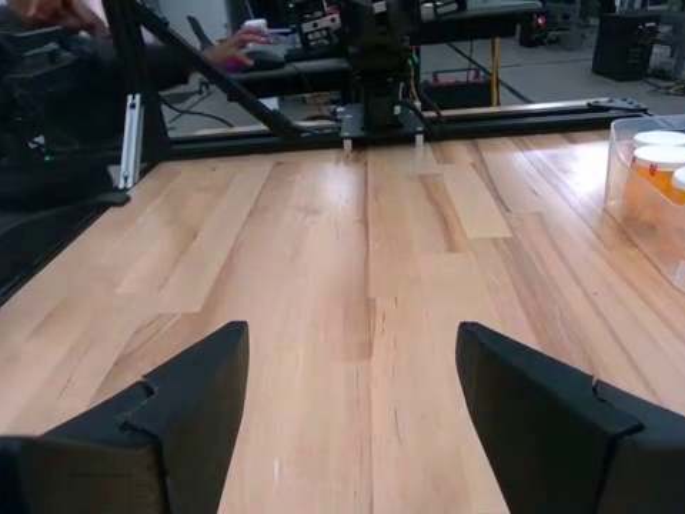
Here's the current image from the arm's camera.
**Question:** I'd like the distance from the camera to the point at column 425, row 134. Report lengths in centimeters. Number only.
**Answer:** 71.1

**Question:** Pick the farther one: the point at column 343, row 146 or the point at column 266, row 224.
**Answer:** point at column 343, row 146

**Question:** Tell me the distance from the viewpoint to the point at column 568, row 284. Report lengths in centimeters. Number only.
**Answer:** 37.1

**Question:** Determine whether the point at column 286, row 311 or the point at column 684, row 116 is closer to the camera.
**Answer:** point at column 286, row 311

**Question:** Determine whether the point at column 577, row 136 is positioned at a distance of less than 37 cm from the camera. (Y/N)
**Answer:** N

